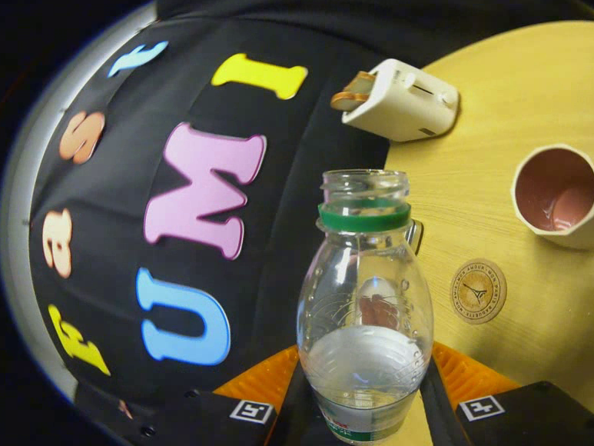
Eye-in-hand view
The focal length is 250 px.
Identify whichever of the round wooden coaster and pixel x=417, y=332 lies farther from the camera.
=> The round wooden coaster
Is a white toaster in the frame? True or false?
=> True
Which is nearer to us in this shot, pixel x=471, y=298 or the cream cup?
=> The cream cup
